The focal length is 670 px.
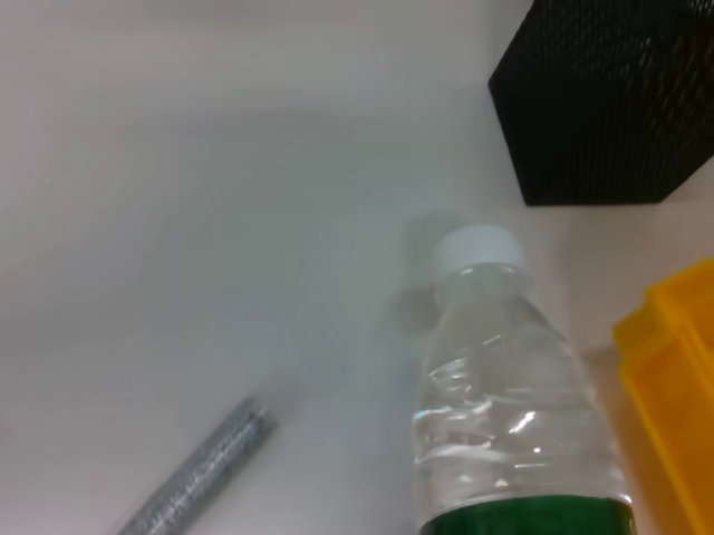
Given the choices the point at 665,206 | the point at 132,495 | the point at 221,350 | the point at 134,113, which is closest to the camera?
the point at 132,495

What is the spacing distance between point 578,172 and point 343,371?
0.127 m

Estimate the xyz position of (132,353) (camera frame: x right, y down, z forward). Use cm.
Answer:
(-7.8, 2.9, 22.9)

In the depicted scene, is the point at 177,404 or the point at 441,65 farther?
the point at 441,65

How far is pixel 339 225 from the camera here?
0.272m

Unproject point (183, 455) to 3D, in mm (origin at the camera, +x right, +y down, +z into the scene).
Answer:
(-58, 60, 218)

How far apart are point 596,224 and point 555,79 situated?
7.0 centimetres

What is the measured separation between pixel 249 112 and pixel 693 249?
8.21 inches

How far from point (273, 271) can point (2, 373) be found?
0.095 meters

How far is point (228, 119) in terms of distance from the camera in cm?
28.3

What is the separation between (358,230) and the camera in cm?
27.4

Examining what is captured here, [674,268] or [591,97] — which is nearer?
[591,97]

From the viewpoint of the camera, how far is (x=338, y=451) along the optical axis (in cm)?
23.0

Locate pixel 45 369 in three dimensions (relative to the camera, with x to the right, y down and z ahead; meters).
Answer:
(-0.103, 0.032, 0.220)

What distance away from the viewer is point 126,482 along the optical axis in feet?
0.691

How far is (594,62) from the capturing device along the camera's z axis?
24.9 cm

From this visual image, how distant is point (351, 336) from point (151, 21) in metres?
0.166

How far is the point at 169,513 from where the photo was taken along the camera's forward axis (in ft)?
0.656

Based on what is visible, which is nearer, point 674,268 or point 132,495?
point 132,495

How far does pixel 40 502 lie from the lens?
0.203 m

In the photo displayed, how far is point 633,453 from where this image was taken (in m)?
0.256

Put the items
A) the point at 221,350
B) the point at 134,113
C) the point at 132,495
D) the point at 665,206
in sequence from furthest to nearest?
the point at 665,206 > the point at 134,113 > the point at 221,350 > the point at 132,495

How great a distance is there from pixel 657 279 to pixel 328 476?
171mm
